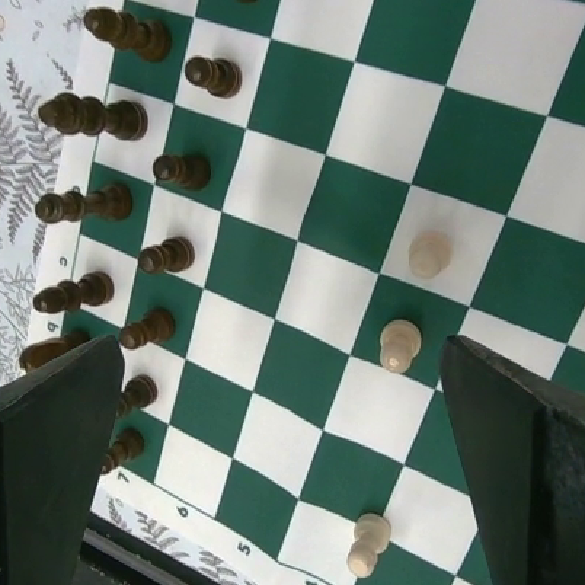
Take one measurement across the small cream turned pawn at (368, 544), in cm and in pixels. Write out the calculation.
Actual size: about 2.7 cm
Edges: (362, 576), (375, 515)
Size in pixels = sqrt((375 - 362)^2 + (576 - 515)^2) = 62 px
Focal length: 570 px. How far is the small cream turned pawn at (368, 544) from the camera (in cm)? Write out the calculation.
Depth = focal length * actual size / size in pixels = 570 * 2.7 / 62 = 24.8 cm
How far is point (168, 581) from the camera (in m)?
0.310
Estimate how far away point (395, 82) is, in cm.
21.6
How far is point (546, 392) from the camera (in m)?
0.102
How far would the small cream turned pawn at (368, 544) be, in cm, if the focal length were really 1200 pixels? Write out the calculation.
Depth = focal length * actual size / size in pixels = 1200 * 2.7 / 62 = 52.3 cm
